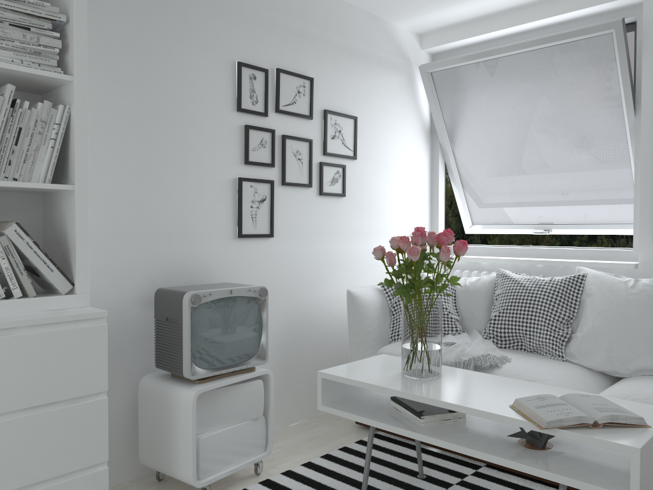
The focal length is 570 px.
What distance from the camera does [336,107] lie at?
340cm

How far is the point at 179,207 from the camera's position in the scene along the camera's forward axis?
263cm

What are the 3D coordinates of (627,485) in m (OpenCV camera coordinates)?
(0.85, 0.68, 1.60)

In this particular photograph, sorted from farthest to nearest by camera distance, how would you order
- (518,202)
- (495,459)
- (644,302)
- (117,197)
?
(518,202), (644,302), (117,197), (495,459)

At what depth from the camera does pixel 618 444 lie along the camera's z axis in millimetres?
1555

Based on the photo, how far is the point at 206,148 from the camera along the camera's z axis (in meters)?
2.73

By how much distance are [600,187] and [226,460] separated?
2800 mm

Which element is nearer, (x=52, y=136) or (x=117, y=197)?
(x=52, y=136)

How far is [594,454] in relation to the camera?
1.82 metres

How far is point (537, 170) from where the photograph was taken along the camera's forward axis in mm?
3811

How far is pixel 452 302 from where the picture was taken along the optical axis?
3300 millimetres

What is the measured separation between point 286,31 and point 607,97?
6.21ft

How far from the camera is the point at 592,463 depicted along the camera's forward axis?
1752 mm

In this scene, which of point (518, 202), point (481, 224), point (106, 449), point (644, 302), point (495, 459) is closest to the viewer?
point (495, 459)

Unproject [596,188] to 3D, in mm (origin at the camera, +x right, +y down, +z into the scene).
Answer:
(1732, -362, 3626)

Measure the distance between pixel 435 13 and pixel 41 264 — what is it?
2.85 metres

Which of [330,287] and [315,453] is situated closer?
[315,453]

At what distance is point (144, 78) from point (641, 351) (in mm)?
2537

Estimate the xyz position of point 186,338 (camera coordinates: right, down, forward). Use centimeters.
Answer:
(-55, 37, 223)

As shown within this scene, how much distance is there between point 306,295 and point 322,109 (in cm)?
109

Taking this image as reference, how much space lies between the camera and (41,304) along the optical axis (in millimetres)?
1899

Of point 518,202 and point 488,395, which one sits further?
point 518,202

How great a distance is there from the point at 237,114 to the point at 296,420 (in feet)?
5.63
